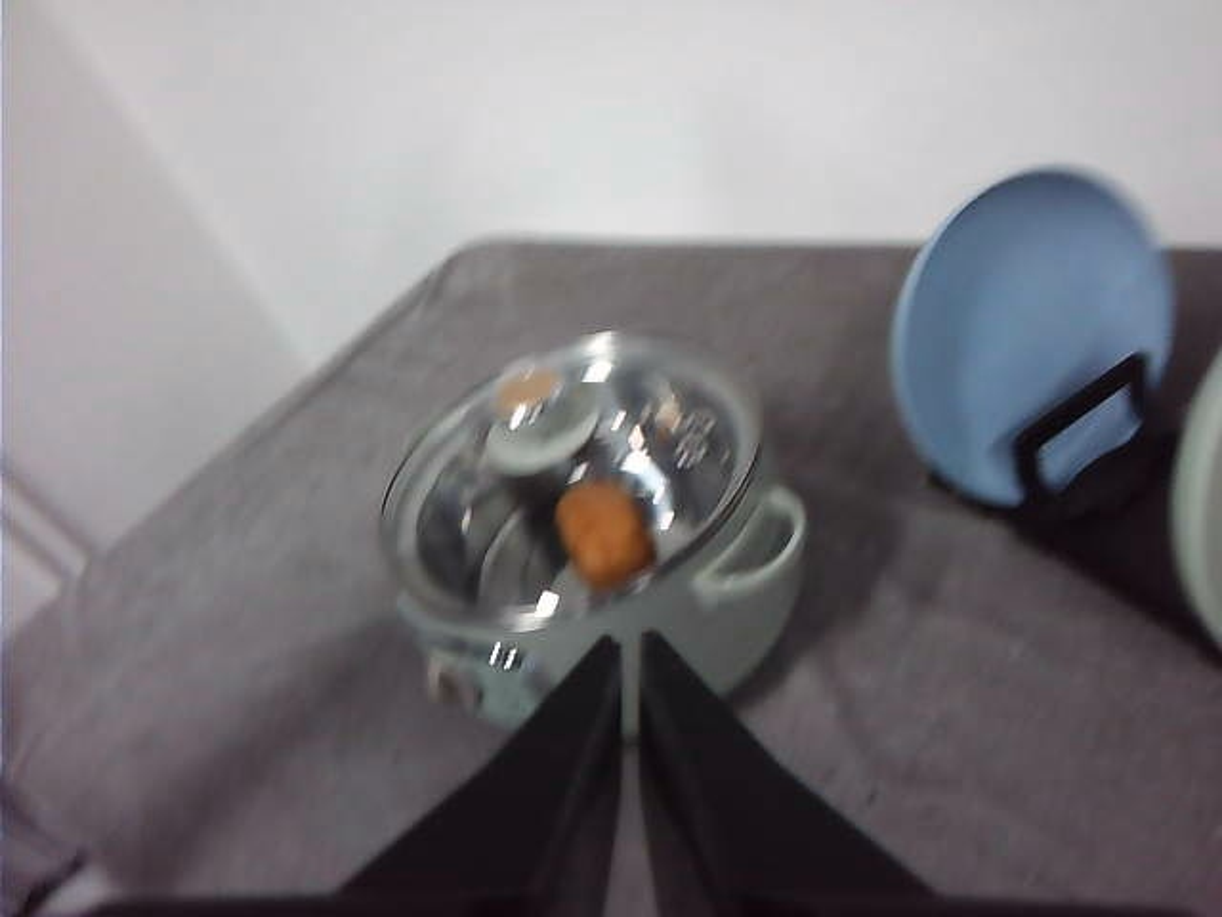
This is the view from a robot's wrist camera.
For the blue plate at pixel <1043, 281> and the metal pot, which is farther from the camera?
blue plate

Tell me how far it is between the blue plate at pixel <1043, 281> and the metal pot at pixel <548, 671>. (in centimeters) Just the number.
38

